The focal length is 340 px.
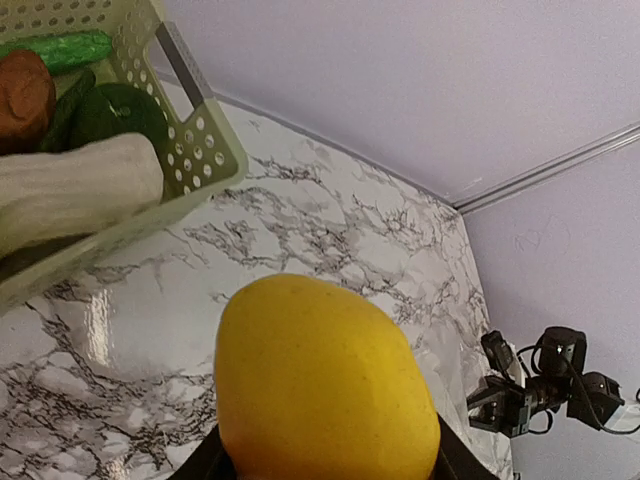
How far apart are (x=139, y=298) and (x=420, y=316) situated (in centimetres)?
39.0

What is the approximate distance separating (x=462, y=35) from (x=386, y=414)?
1.355 ft

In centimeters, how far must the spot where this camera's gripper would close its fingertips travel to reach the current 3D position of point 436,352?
44.1

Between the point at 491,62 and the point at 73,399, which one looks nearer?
the point at 73,399

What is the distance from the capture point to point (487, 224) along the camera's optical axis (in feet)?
2.622

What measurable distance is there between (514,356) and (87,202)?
0.480 meters

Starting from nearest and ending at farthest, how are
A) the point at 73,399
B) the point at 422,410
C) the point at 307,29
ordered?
the point at 422,410 < the point at 73,399 < the point at 307,29

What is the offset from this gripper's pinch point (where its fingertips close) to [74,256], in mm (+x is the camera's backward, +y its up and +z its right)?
(-26, 49, -110)

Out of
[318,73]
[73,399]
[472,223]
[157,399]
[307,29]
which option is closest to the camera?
[73,399]

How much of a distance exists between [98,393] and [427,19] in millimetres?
445

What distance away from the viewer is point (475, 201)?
31.76 inches

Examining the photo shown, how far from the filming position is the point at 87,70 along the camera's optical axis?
0.652 ft

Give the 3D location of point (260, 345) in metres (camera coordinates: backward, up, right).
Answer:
(-0.075, -0.023, -0.015)

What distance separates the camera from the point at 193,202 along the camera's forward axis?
0.582ft

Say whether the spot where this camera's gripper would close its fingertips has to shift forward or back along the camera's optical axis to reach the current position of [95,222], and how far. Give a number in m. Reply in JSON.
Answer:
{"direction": "forward", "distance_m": 0.046}

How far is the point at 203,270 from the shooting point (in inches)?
10.10

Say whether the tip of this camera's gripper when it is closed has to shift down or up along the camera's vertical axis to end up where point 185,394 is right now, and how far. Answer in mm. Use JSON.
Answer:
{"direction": "down", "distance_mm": 51}

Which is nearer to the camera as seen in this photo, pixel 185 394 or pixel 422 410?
pixel 422 410

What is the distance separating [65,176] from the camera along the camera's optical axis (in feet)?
0.404

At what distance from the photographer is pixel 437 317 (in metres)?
0.523

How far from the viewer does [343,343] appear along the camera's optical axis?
0.240ft

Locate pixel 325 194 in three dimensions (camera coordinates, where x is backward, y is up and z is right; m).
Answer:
(-0.410, 0.064, -0.001)

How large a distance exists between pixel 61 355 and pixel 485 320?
0.765 metres

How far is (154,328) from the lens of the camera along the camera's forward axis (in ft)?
0.693

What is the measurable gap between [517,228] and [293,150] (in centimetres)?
62.5

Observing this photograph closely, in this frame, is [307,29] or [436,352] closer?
[307,29]

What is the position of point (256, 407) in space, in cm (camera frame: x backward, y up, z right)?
(-6.7, -3.5, -1.5)
